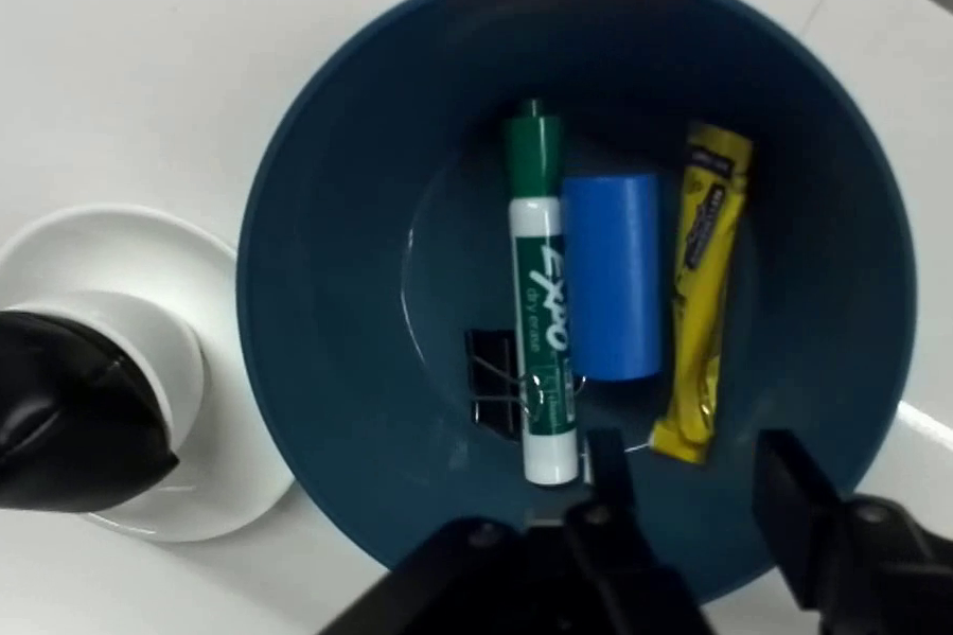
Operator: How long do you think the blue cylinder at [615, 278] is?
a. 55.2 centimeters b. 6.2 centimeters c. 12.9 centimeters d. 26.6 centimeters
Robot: b
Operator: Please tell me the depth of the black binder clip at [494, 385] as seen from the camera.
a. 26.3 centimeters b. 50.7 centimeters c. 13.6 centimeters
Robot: a
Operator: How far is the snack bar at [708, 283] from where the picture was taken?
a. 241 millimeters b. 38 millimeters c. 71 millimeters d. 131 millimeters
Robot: a
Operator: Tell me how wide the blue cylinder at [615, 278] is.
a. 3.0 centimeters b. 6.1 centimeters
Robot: a
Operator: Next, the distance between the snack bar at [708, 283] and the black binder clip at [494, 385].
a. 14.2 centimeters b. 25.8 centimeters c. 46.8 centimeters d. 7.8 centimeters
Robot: d
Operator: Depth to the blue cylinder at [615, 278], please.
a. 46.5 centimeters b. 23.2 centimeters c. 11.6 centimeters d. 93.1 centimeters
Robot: b
